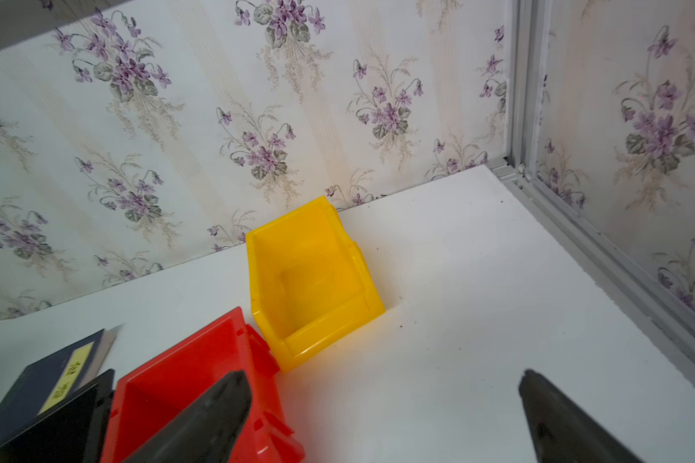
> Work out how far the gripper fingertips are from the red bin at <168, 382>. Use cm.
Approx. 29.5 centimeters
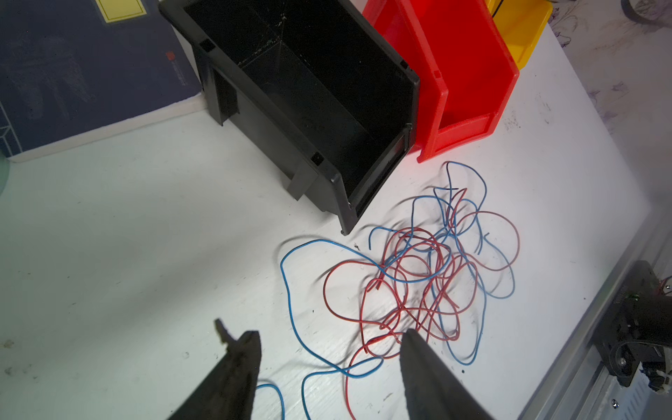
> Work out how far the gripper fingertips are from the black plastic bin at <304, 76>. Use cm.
Approx. 23.2 centimeters
